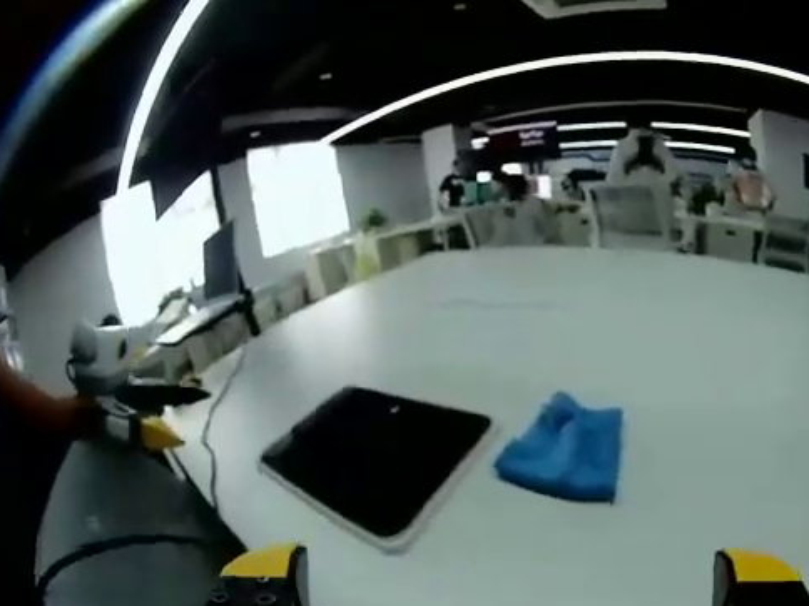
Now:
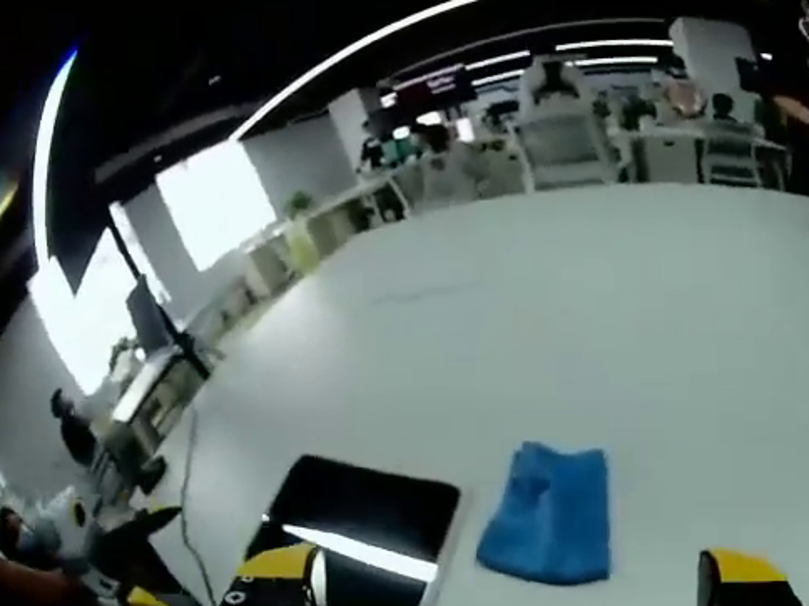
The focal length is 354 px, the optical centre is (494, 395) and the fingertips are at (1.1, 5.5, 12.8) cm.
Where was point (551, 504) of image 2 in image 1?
[571, 436]
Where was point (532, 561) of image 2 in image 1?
[547, 471]
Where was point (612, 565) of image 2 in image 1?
[620, 493]
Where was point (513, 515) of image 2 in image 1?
[536, 438]
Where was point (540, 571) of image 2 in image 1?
[553, 480]
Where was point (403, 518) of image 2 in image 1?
[432, 435]
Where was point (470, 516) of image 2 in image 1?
[495, 443]
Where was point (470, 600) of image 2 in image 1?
[480, 500]
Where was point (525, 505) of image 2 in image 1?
[548, 432]
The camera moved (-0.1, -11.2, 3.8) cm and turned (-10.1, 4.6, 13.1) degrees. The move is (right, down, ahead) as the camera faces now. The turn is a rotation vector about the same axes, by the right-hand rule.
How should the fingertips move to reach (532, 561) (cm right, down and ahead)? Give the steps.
In image 1: (547, 471)
Lens distortion: too large to triangulate
Depth ≈ 22.8 cm
Right of the camera ≈ 2.6 cm
Down from the camera ≈ 11.7 cm
Offset = (right, down, depth) - fingertips = (2.6, 11.7, 22.8) - (1.1, 5.5, 12.8) = (1.5, 6.2, 10.0) cm
If I closed now, would that point be between the fingertips? no
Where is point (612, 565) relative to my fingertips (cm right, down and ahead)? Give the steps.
In image 1: (620, 493)
Lens distortion: too large to triangulate
Depth ≈ 22.2 cm
Right of the camera ≈ 8.4 cm
Down from the camera ≈ 12.2 cm
Offset = (right, down, depth) - fingertips = (8.4, 12.2, 22.2) - (1.1, 5.5, 12.8) = (7.3, 6.7, 9.4) cm
If I closed now, would that point be between the fingertips? no
